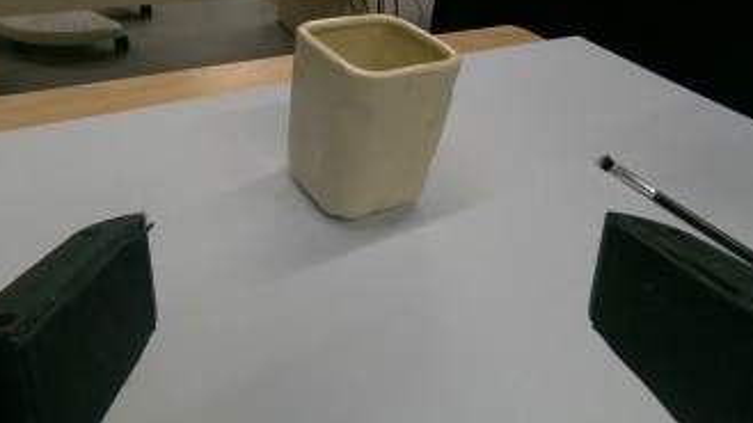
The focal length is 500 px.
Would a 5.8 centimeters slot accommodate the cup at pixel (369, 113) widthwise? no
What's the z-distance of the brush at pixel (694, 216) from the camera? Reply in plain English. The range from the camera to the brush at pixel (694, 216) is 37.0 centimeters.
